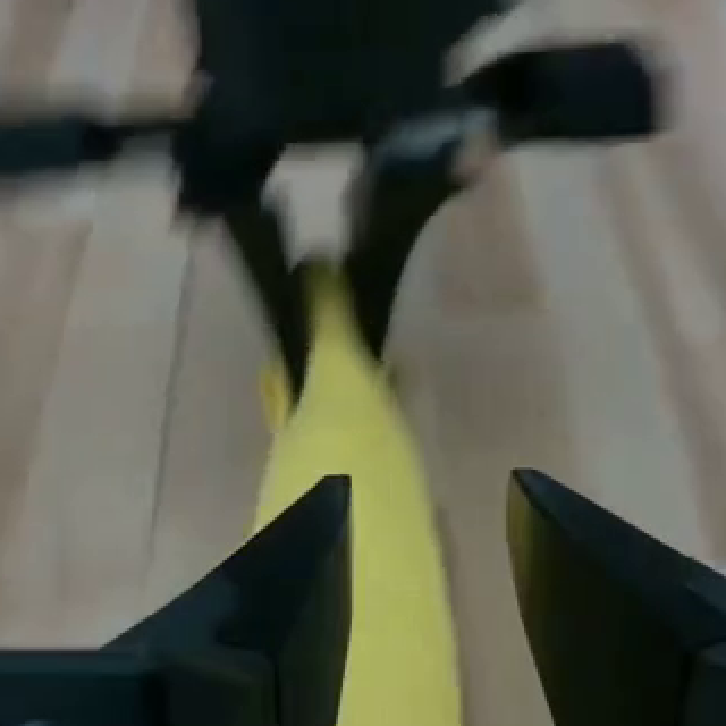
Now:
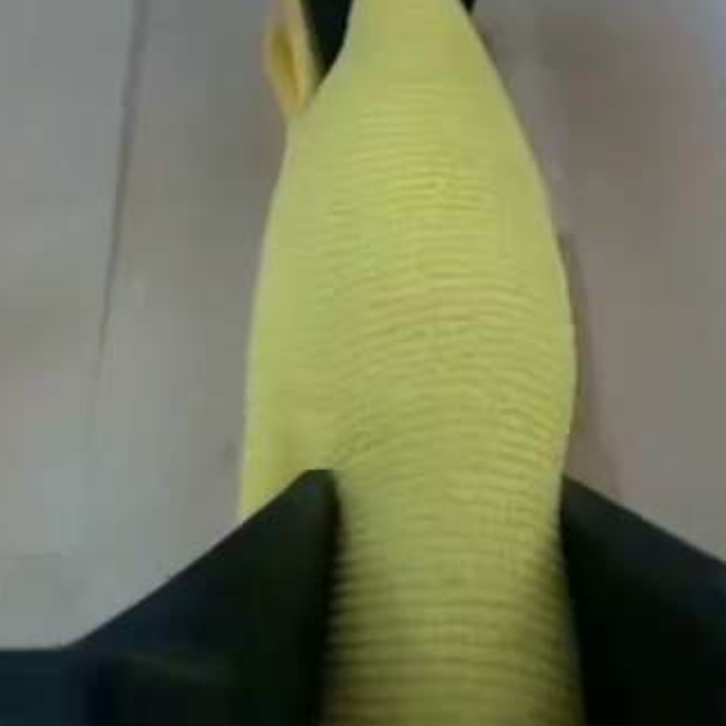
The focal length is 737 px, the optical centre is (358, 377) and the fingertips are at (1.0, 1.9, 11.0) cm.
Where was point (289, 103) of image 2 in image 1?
[273, 423]
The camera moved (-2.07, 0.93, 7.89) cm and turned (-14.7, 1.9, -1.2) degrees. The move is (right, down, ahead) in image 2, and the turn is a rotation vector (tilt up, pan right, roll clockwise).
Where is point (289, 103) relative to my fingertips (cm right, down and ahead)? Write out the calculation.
Same point in image 1: (273, 423)
Lens distortion: small
Corrected for the turn = (273, 423) rotated by (14.7, -1.9, 1.2) degrees = (247, 230)
Parallax in y = 230 - 103 = 127 px
Pixels from centre = 230 - 377 = -147 px
Depth = (focal length * move down - pixels from centre * move ahead) / parallax = (737 * 0.93 - (-147) * 7.89) / 127 = (685.41 - (-1159.83)) / 127 = 1845.24 / 127 = 14.5 cm
Right of the camera = (x - centre x) * depth / focal length = (289 - 358) * 14.5 / 737 = -1.4 cm
Down from the camera = (y - centre y) * depth / focal length = (103 - 377) * 14.5 / 737 = -5.4 cm
Offset = (right, down, depth) - fingertips = (-1.4, -5.4, 14.5) - (1.0, 1.9, 11.0) = (-2.4, -7.3, 3.5) cm
If I closed now, would that point be between the fingertips? no
